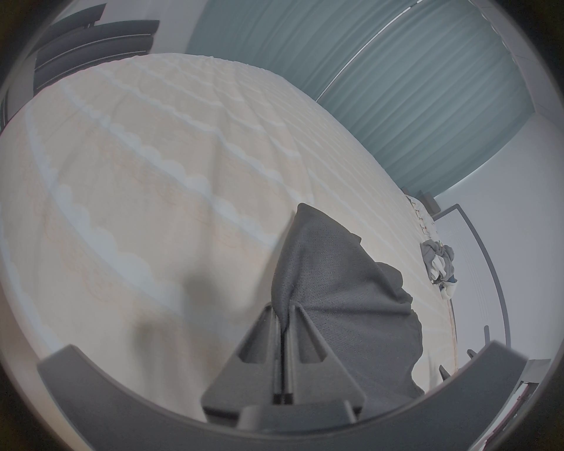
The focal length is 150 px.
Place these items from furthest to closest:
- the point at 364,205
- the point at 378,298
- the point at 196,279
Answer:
the point at 364,205 > the point at 378,298 > the point at 196,279

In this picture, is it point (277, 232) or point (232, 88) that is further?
point (232, 88)

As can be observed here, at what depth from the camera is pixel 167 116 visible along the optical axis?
0.404ft

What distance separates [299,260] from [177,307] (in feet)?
0.311

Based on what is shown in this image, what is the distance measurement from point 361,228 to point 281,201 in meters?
0.168

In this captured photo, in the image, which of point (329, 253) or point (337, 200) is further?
point (337, 200)

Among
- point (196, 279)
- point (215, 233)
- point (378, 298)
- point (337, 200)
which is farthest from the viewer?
point (337, 200)

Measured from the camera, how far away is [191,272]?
0.083 metres

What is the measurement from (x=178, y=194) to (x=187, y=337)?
0.314ft

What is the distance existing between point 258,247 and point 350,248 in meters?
0.103

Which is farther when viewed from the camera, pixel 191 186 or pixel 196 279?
pixel 191 186

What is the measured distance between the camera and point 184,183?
0.347 ft

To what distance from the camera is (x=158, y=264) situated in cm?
7.4

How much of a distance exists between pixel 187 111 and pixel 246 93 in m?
0.201

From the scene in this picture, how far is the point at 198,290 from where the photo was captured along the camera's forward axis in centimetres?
8.1

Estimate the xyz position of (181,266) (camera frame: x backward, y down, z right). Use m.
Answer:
(-0.081, 0.025, -0.061)

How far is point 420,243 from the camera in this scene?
1.913ft

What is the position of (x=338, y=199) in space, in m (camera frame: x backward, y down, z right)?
(-0.246, -0.044, 0.096)

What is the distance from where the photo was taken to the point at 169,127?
118 millimetres

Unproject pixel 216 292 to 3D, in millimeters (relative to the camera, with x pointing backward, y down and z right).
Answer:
(-87, 42, -41)

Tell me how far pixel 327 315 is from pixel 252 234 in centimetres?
9.8

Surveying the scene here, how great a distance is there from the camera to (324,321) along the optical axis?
0.380 feet

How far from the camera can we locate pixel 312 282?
125 millimetres
